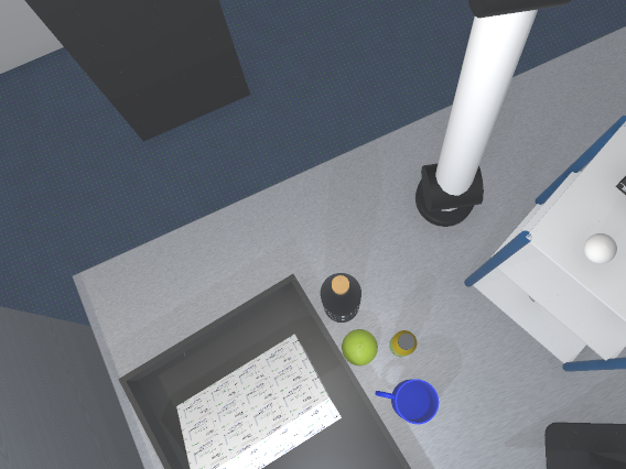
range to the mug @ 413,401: 1.35 m
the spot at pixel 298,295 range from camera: 1.41 m
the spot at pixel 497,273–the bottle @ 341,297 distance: 0.41 m
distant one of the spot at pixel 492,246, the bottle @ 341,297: the spot at pixel 492,246
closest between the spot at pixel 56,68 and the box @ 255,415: the box @ 255,415
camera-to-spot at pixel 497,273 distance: 1.39 m
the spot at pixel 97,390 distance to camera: 1.79 m
